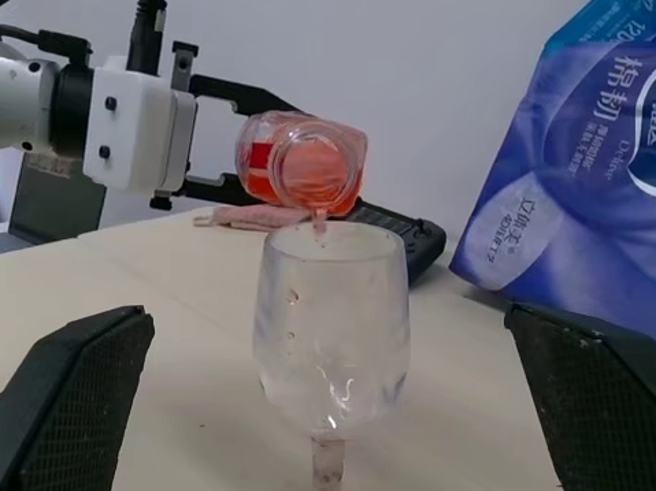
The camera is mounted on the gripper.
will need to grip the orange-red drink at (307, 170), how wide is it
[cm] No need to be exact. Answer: 4 cm
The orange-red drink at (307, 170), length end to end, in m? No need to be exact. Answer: 0.06 m
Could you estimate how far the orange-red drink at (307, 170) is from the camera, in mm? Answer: 234 mm
